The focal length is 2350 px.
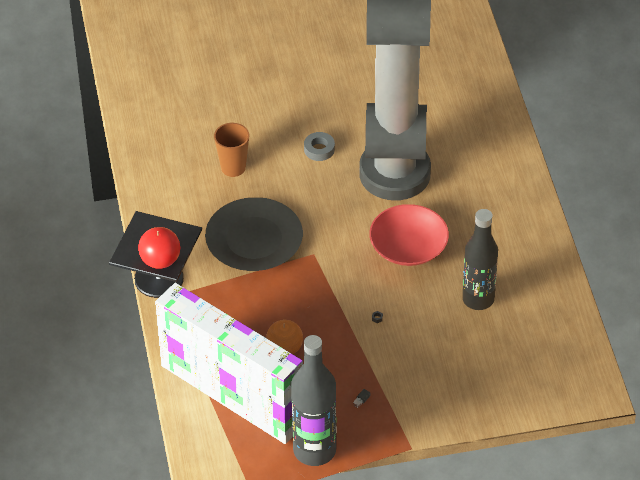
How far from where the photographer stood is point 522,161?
15.010 ft

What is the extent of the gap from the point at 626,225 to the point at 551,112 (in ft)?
1.352

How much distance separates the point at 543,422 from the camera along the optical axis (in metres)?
4.164

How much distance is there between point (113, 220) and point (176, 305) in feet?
5.391

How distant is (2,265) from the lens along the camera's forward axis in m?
5.629

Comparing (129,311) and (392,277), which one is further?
(129,311)

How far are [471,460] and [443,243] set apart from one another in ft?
3.194

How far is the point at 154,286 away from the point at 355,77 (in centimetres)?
66.8

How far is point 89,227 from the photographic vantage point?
18.720 feet

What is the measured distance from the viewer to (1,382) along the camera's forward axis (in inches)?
212.55

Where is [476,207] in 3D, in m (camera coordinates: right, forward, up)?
(0.300, 4.498, 0.062)

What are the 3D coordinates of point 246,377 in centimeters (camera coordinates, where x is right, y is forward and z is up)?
(-12.7, 407.3, -23.8)

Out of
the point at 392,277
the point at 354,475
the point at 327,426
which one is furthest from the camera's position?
the point at 354,475

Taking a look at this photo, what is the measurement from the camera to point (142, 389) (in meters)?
5.382

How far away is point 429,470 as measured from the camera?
5228mm

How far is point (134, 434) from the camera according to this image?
5299mm

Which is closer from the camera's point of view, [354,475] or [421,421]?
[421,421]
